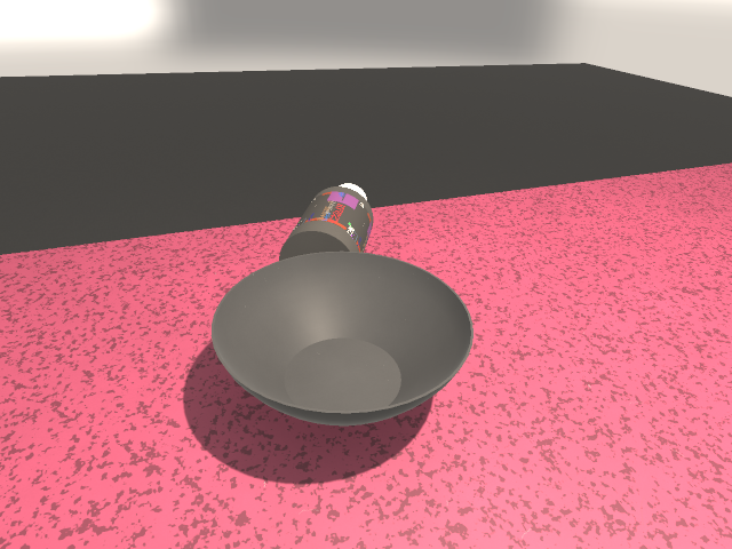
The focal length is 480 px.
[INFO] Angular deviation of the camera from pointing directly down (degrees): 58
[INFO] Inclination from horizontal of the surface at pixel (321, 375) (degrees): 0
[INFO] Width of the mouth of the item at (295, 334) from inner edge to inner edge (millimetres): 121
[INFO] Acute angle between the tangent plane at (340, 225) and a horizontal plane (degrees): 27
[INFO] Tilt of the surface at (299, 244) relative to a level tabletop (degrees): 90
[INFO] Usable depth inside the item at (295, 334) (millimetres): 40
